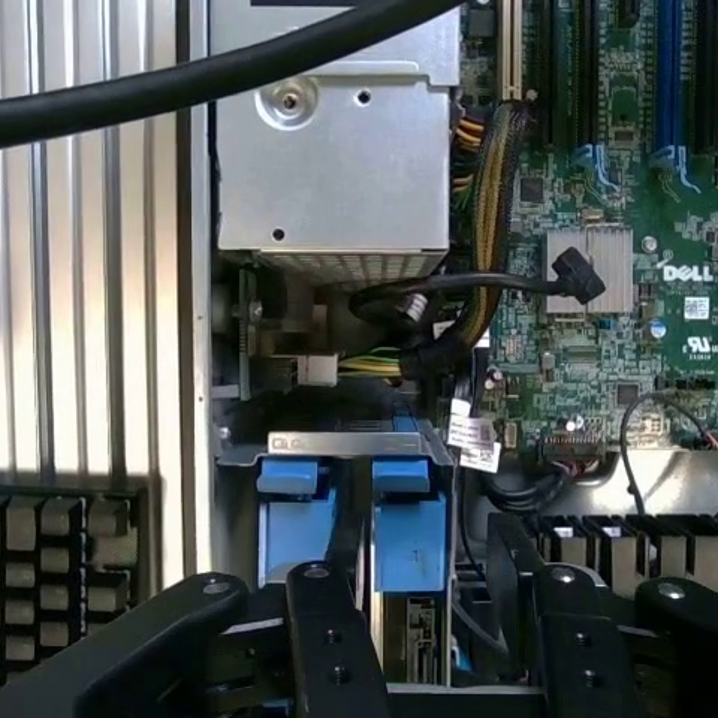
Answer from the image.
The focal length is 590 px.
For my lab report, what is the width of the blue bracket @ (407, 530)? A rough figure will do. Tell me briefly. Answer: Edge to edge, the blue bracket @ (407, 530) spans 21 mm.
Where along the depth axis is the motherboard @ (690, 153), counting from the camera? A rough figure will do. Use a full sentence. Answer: The distance between the lens and the motherboard @ (690, 153) is 303 mm.
